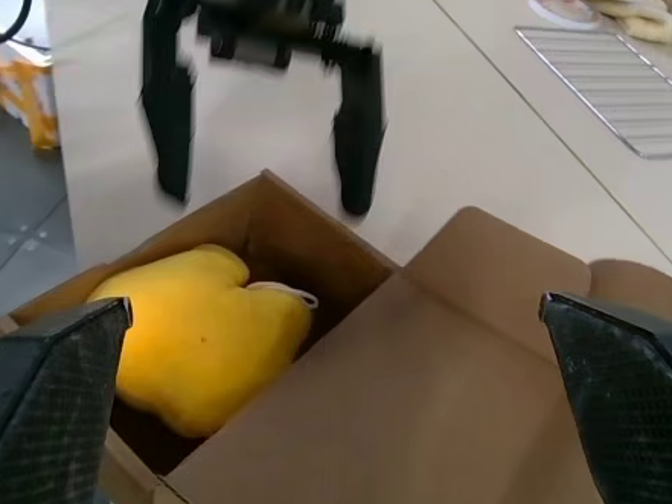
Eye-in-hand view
**the camera and pixel column 61, row 334 less than 0.04 m apart? Return a boolean.**
false

**How far from the camera would you say pixel column 116, row 308 is? A rough figure will do.**
Seen from the camera, pixel column 116, row 308 lies at a depth of 0.10 m.

**how much behind pixel column 197, row 424 is pixel column 631, row 116
A rough figure will do.**
The extra depth of pixel column 631, row 116 over pixel column 197, row 424 is 0.36 m.

**What is the depth separation between pixel column 81, row 363 and pixel column 118, row 268, the farther of the two? A rough figure will do.**
The depth of pixel column 118, row 268 exceeds that of pixel column 81, row 363 by 0.17 m.

**distance from camera to pixel column 255, row 378? A rough figure will do.**
The camera is separated from pixel column 255, row 378 by 0.24 m.

